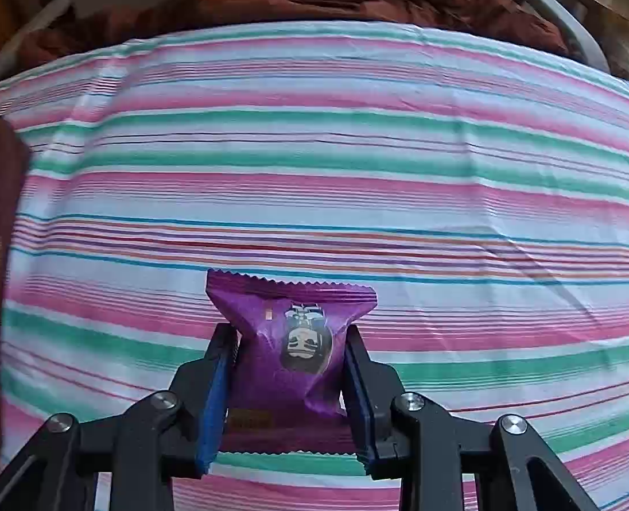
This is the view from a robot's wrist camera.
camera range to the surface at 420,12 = 15.5 inches
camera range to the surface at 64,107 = 10.6 inches
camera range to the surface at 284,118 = 9.5 inches
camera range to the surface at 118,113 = 10.0 inches
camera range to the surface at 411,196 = 8.3 inches
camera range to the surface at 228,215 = 8.1 inches
